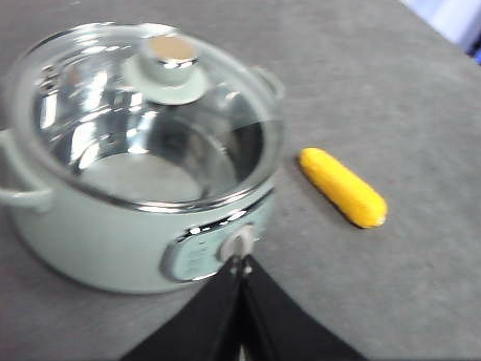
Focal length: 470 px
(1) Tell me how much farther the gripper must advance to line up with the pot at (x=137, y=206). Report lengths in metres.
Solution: About 0.194 m
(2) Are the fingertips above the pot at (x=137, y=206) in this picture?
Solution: No
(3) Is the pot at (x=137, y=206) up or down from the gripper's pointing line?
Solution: Down
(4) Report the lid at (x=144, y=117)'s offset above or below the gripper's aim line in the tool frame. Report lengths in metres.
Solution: Down by 0.047 m
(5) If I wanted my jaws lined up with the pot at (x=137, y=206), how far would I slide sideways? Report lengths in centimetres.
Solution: Left by 7.3 cm
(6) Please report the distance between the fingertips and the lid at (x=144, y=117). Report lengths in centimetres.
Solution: About 39.6 cm
